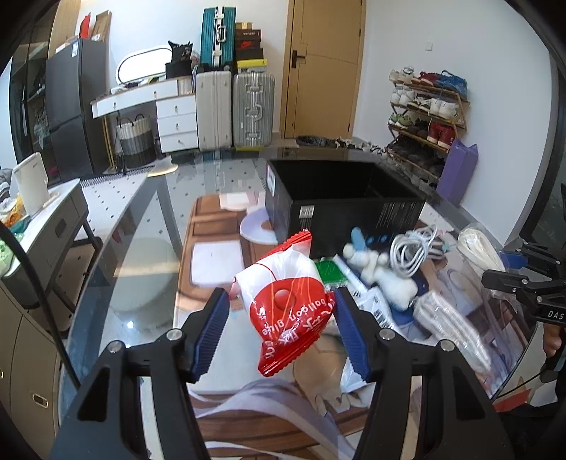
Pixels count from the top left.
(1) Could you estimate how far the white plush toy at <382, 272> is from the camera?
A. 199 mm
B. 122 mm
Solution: A
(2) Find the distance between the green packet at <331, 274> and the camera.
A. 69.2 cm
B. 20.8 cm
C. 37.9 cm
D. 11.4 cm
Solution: B
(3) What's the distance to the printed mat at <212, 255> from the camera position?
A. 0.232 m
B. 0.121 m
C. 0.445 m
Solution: A
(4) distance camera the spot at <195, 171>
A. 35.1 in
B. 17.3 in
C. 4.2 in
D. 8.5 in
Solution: B
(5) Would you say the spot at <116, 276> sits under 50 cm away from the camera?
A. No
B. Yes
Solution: B
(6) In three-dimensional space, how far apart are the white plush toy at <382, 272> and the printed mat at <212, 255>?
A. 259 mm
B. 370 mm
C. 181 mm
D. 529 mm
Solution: C
